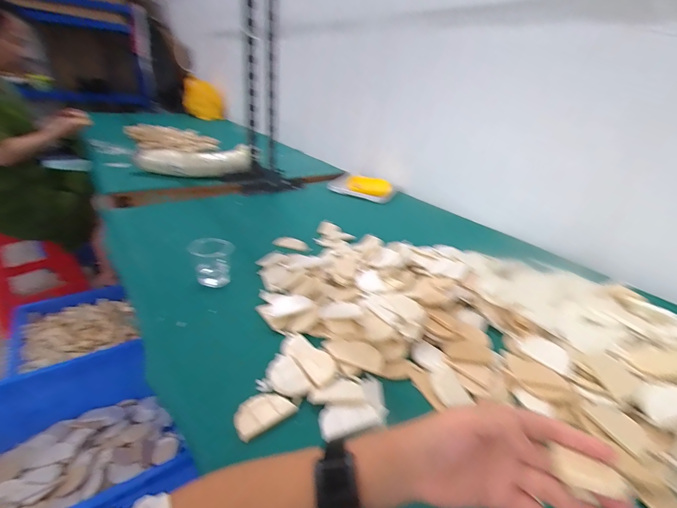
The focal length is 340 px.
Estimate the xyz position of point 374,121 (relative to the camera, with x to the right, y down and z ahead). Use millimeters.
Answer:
(160, -584, 1486)

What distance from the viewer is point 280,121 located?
49.86 inches

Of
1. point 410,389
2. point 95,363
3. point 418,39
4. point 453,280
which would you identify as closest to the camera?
point 410,389

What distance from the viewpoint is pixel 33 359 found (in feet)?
3.747

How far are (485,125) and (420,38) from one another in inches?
17.00

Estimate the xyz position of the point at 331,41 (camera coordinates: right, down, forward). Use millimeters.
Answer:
(-26, -751, 1188)

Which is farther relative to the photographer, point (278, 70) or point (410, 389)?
point (278, 70)

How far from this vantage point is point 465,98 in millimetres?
1196

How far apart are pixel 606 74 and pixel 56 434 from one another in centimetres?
169.1

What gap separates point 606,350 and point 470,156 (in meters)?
0.906

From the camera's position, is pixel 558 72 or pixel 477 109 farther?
pixel 477 109

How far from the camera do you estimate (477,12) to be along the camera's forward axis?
1.100 metres

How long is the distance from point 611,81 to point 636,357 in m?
0.815

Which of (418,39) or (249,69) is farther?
(418,39)

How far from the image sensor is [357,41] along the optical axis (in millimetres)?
1228

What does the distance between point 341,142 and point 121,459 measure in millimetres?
1312

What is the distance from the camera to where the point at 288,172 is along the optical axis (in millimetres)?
1358

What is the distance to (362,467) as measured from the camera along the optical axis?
0.281 meters

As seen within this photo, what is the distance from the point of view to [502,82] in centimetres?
110.6

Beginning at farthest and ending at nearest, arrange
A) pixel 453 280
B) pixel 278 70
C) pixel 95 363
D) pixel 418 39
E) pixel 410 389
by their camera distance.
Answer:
1. pixel 418 39
2. pixel 278 70
3. pixel 95 363
4. pixel 453 280
5. pixel 410 389

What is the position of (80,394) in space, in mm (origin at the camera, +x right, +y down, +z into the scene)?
(-655, 357, 856)

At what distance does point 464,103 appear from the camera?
120.3 cm

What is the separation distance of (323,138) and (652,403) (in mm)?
1299
